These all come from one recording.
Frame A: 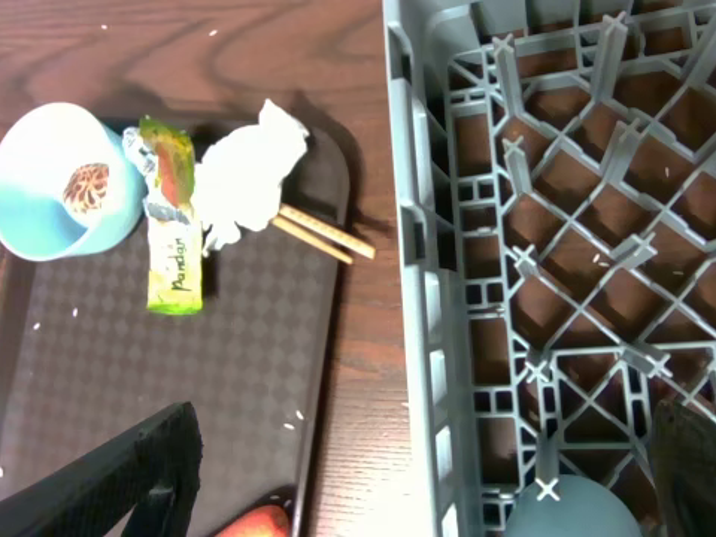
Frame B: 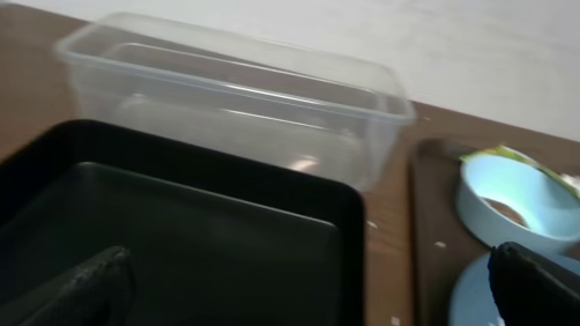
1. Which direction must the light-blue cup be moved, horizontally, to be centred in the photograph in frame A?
right
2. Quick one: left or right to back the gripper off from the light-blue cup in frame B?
left
